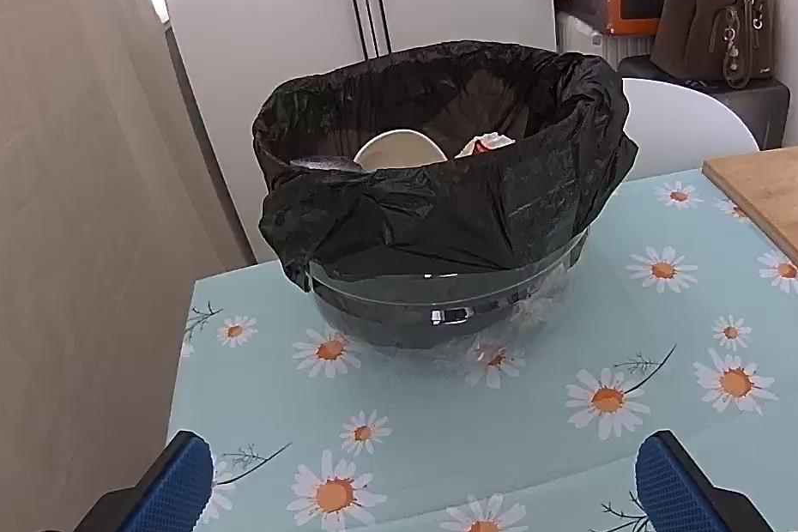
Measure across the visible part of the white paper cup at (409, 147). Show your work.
Real size: about 6.4 cm
Opposite edges: (358, 151), (438, 146)
Size in pixels = sqrt((438 - 358)^2 + (151 - 146)^2) = 80 px
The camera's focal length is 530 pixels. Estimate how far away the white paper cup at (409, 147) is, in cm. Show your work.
Depth = focal length * real size / size in pixels = 530 * 6.4 / 80 = 42.4 cm
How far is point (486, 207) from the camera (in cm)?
27.8
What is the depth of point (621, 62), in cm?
117.2
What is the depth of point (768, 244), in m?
0.452
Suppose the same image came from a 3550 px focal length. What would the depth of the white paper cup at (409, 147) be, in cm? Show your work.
Depth = focal length * real size / size in pixels = 3550 * 6.4 / 80 = 284.0 cm
